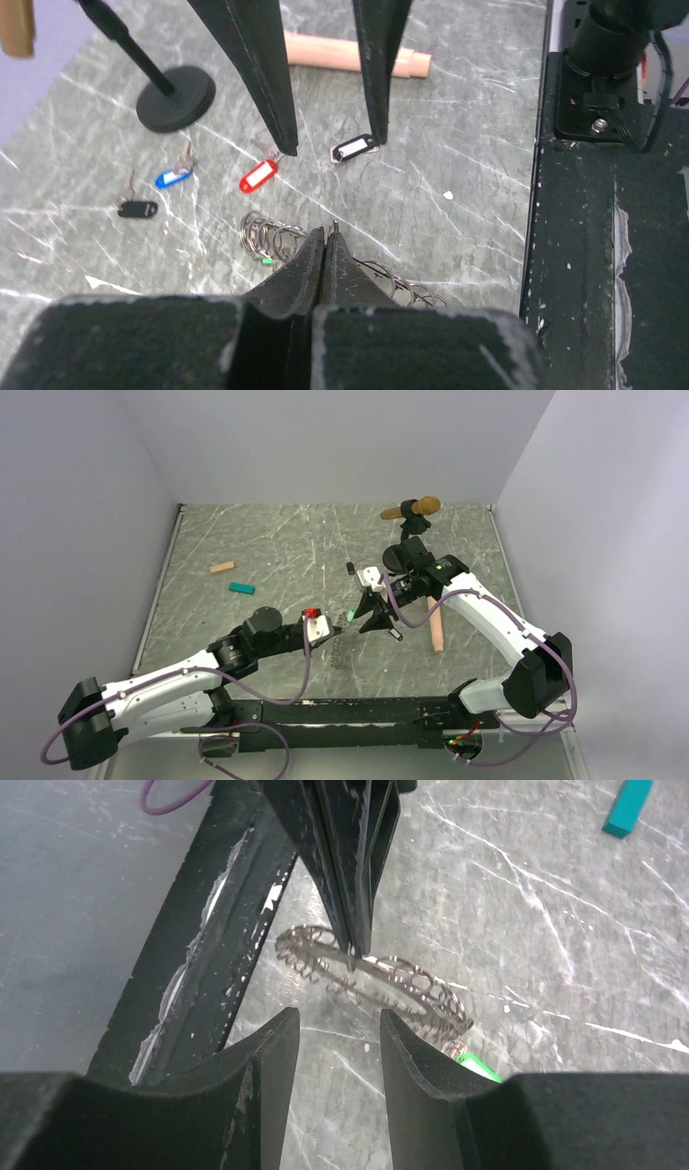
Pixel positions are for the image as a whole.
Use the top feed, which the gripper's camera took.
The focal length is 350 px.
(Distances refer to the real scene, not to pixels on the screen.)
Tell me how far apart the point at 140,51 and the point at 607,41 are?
0.490m

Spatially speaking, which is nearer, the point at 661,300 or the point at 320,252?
the point at 320,252

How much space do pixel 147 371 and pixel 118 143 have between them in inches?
20.80

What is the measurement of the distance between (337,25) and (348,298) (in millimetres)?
489

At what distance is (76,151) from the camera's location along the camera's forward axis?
47.6 centimetres

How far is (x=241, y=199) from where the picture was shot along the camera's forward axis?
1.277 feet

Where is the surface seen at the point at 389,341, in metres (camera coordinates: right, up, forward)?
(0.004, -0.013, 0.032)

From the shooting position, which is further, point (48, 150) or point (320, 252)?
point (48, 150)

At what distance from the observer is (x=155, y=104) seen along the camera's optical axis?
0.464 meters

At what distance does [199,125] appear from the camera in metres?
0.453

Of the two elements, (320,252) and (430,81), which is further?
(430,81)

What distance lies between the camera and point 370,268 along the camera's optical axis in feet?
1.070

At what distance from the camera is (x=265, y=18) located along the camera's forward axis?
0.437 feet

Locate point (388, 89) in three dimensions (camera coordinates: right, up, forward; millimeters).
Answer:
(16, 39, 128)

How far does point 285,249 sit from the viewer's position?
0.349 metres

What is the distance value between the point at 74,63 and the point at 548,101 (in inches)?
27.65

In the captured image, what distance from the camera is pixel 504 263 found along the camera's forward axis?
1.003ft
